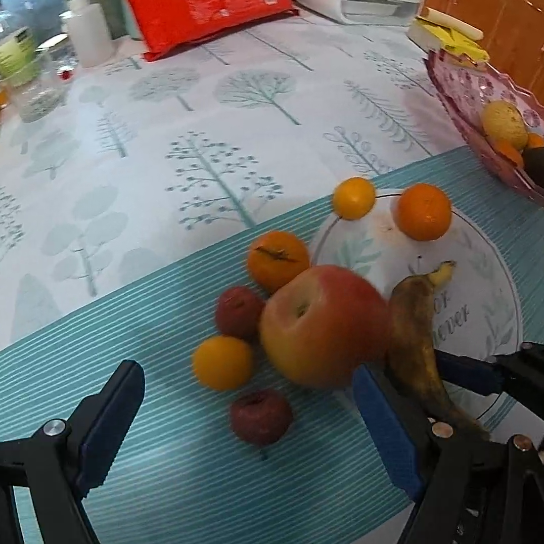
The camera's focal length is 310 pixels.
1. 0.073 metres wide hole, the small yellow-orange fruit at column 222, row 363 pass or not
yep
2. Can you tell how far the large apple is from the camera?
~0.137 metres
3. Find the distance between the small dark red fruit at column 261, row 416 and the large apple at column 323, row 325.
~0.058 metres
